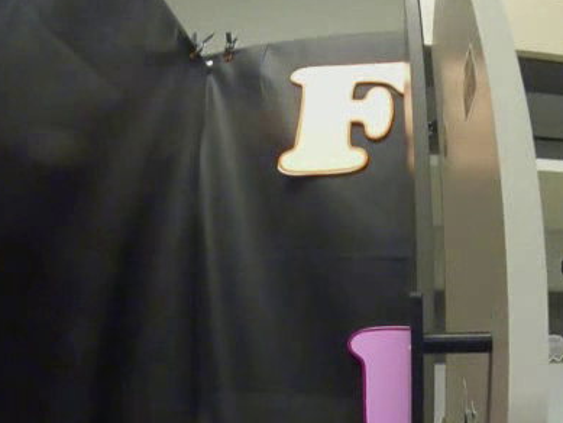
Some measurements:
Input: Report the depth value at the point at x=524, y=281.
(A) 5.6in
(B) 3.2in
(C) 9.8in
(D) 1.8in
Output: A
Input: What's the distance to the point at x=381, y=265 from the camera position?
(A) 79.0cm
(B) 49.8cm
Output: A
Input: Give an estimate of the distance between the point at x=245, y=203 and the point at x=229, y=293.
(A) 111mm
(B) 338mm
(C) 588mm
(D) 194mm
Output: D
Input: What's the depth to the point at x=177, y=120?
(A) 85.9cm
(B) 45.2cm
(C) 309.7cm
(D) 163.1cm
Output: A
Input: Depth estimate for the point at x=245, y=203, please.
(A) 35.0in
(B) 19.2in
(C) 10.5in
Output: A
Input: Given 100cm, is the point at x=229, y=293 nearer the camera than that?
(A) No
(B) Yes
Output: B
